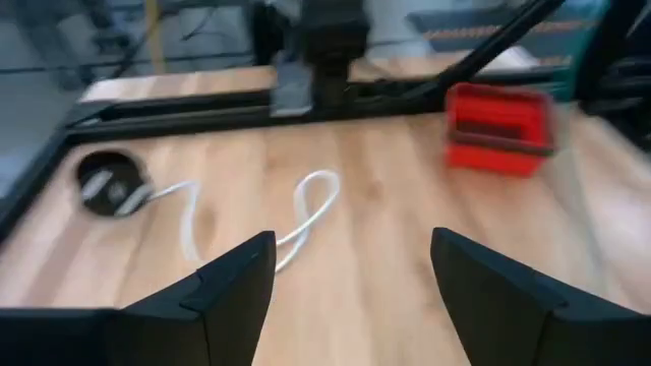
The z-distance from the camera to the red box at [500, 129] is 0.42 m.
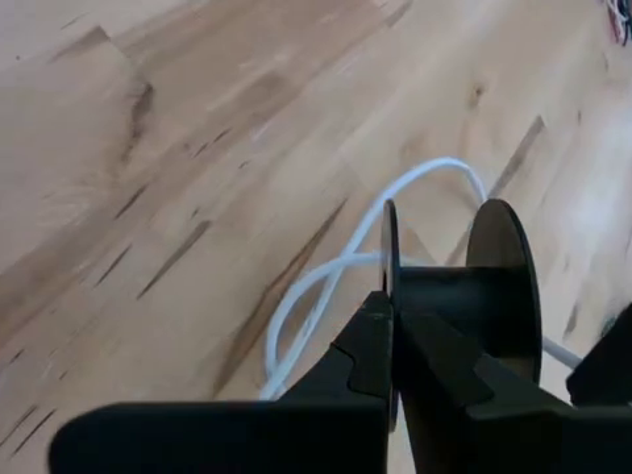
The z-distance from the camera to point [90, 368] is 0.14 m.
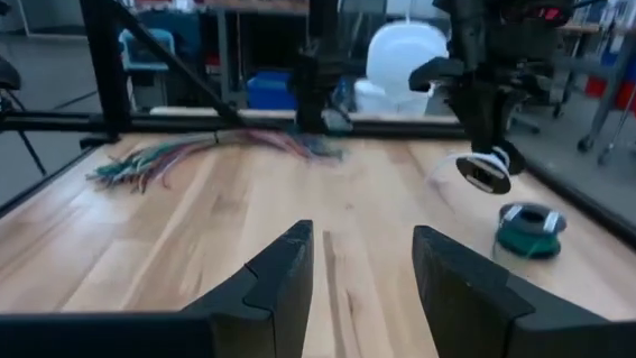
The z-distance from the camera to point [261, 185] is 0.52 m.
